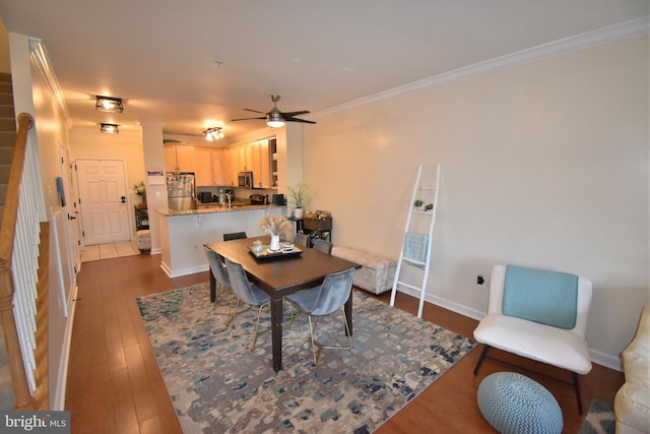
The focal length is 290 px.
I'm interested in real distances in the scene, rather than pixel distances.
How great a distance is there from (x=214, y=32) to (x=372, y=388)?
2.95 m

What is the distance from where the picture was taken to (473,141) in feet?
9.91

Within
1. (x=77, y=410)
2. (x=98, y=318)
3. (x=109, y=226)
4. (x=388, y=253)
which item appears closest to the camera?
(x=77, y=410)

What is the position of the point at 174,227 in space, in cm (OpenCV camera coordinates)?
(-234, 16, 442)

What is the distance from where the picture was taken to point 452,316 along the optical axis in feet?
10.6

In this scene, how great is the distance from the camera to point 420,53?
2.57 meters

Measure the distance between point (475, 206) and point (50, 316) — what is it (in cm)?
382

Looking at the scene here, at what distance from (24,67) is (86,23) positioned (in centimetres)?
68

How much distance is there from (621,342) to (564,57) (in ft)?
7.82

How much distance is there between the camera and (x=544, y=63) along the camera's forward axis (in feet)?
8.23

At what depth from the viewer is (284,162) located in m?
5.31

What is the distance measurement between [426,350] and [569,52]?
2823 millimetres

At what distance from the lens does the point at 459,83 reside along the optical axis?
121 inches

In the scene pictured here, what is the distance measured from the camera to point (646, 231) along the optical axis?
7.04 ft

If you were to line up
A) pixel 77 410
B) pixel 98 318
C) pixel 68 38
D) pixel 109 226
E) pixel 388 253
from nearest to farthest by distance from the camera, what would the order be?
pixel 77 410 → pixel 68 38 → pixel 98 318 → pixel 388 253 → pixel 109 226

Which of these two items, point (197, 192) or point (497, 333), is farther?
point (197, 192)

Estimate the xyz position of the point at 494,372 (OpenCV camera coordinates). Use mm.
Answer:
(1375, 1263, 2318)

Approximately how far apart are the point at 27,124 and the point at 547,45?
165 inches

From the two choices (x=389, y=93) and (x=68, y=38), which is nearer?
(x=68, y=38)

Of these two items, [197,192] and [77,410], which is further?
[197,192]

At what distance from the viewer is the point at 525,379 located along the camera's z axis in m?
1.86

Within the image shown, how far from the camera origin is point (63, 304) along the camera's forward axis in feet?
9.05

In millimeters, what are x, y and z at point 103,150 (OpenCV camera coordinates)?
(-5024, -1495, 6457)
